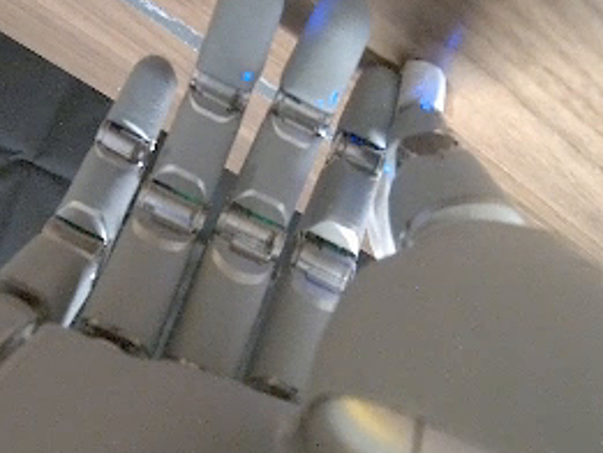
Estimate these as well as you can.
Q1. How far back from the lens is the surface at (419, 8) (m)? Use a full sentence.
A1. Looking through the camera, the surface at (419, 8) is about 0.122 m away.

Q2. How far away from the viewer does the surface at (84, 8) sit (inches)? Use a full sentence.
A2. The z-distance from the camera to the surface at (84, 8) is 9.1 in.

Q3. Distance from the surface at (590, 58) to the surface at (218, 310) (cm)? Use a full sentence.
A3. Going straight from the surface at (218, 310) to the surface at (590, 58) covers 8.9 cm.

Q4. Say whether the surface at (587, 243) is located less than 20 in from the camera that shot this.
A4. Yes

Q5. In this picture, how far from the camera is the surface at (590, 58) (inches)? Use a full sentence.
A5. The distance between the lens and the surface at (590, 58) is 4.5 in.

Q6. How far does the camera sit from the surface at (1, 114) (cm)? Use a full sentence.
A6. From the viewpoint of this photo, the surface at (1, 114) is 43.2 cm away.

